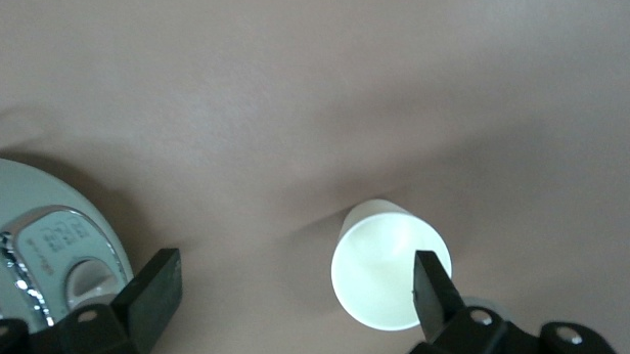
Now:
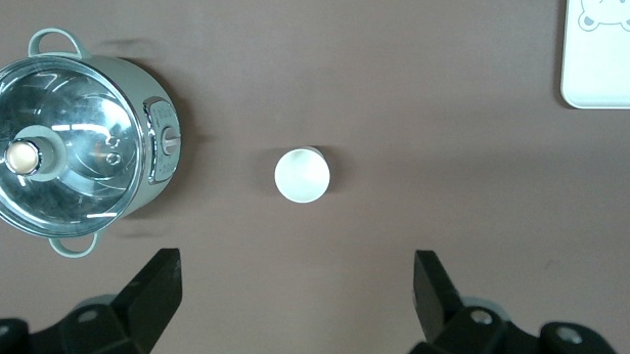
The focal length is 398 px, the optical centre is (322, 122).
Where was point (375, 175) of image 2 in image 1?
[506, 211]
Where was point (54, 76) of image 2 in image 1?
out of view
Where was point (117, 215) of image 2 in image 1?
out of view
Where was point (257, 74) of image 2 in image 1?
[233, 101]
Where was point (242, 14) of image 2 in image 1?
[175, 5]
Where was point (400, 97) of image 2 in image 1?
[503, 57]
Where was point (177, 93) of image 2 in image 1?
[102, 183]
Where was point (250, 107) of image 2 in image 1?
[240, 166]
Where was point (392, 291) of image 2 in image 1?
out of view
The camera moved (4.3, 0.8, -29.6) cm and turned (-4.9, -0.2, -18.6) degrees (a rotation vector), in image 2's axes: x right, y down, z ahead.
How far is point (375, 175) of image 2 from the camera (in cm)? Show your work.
In image 1: (506, 211)
Lens distortion: small
With the camera's turn undone = (506, 211) rotated by (4.9, 0.2, 18.6) degrees = (472, 229)
Disparity in x = 472 − 375 = 97 px
Pixels from centre = 472 − 322 = 150 px
Depth = (focal length × move right − pixels from centre × move ahead) ÷ disparity = (398 × 4.3 − 150 × (-29.6)) ÷ 97 = (1711.4 − (-4440)) ÷ 97 = 6151.4 ÷ 97 = 63.4 cm
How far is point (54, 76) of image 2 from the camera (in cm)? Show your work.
In image 1: out of view, so can't triangulate
Depth ≈ 53.0 cm
